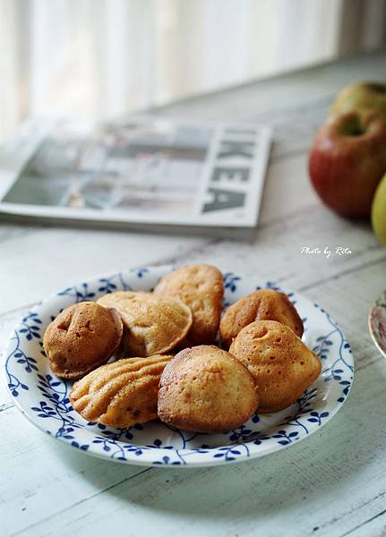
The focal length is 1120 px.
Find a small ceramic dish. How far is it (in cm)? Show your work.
Location: (158, 435)
Edge pixels: (7, 381), (346, 392)
Size in the image = sqrt((346 - 7)**2 + (392 - 381)**2) = 339 px
Physical size ~ 20.3 cm
Depth = focal length * physical size / size in the image = 1120 * 20.3 / 339 = 67.1 cm
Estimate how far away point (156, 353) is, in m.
0.691
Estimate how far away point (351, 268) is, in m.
0.876
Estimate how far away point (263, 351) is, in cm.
66.2
